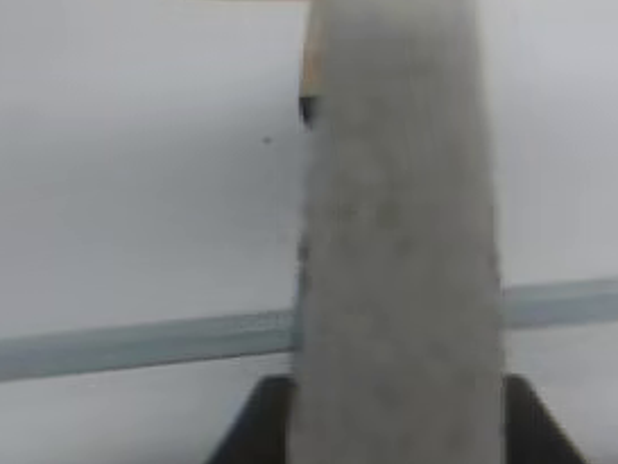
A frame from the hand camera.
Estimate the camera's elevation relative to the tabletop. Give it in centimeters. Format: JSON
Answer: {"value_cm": 18.8}
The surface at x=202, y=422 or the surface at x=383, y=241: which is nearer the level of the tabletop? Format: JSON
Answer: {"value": "surface at x=202, y=422"}
